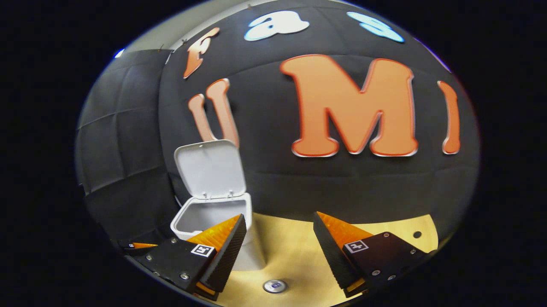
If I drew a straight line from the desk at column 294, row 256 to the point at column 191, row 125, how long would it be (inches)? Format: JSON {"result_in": 31.4}
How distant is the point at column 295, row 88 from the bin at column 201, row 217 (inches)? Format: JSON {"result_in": 23.1}
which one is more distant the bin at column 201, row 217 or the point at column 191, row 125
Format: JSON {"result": "point at column 191, row 125"}
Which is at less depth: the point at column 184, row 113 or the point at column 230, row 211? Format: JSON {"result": "point at column 230, row 211"}
